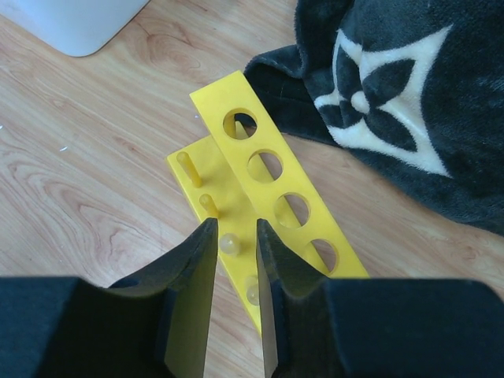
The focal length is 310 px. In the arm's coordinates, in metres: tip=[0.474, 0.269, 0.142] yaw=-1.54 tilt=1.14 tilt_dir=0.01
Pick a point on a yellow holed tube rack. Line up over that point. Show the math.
Yellow holed tube rack: pixel (224, 179)
Where the gripper would land: (235, 245)
Offset right in the picture ≈ -0.009 m
Offset up in the picture ≈ 0.056 m
Picture right, in the arm's axes = (cos(yaw), sin(yaw)) = (cos(-1.54), sin(-1.54)) = (0.031, -1.000)
Picture up, in the arm's axes = (-sin(yaw), cos(yaw)) = (1.000, 0.031)
Move = offset right × picture right + offset up × picture up = -0.009 × (0.031, -1.000) + 0.056 × (1.000, 0.031) = (0.056, 0.011) m
Target = tip + move = (0.474, 0.269) + (0.056, 0.011) = (0.530, 0.280) m
Length of the move = √(0.056² + 0.011²) = 0.057 m
Lined up already (within 0.02 m)? 0.057 ≥ 0.02, so no
